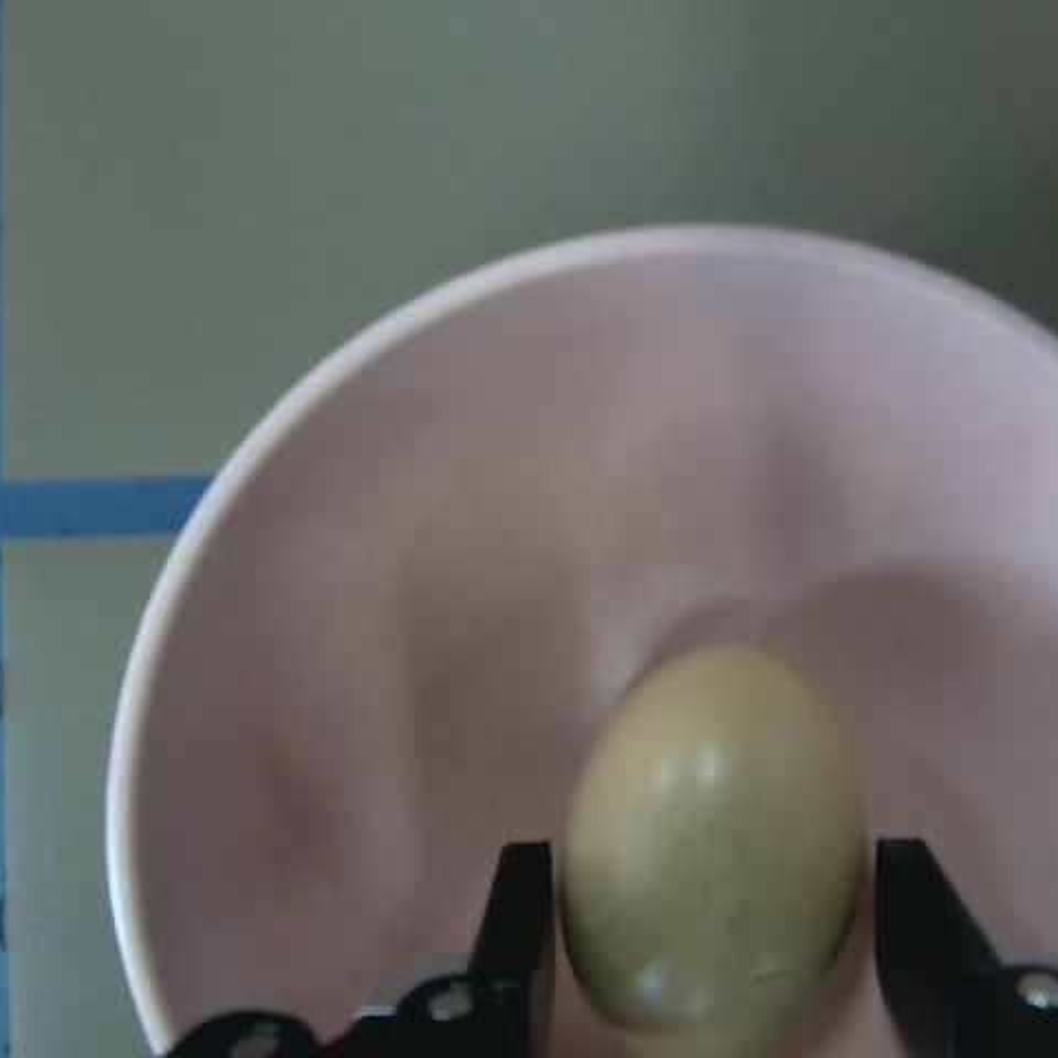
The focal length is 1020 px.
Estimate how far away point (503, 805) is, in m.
0.163
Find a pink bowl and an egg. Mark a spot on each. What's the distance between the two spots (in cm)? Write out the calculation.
Pink bowl: pixel (693, 422), depth ≈ 14.5 cm
Egg: pixel (713, 838), depth ≈ 13.5 cm
Offset in the image plane ≈ 5.6 cm
Depth offset = 14.5 − 13.5 = 1.0 cm
Total distance = √(offset in the image plane² + depth offset²) = √(5.6² + 1.0²) = 5.7 cm
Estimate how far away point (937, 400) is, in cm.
12.9
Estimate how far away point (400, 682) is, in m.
0.153
